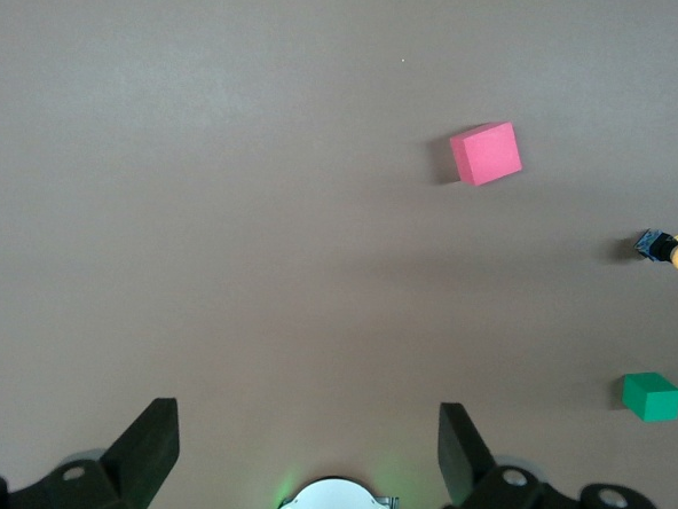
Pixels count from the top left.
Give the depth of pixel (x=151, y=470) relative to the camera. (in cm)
Close to 12.9 cm.
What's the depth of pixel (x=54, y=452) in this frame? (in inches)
Somewhere near 27.4 in.
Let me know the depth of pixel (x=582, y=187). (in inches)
Depth: 23.7 in.
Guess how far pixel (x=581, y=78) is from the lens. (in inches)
Depth: 22.3 in.
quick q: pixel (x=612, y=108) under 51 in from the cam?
yep
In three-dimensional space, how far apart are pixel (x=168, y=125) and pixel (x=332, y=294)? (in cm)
Just about 31.3 cm.
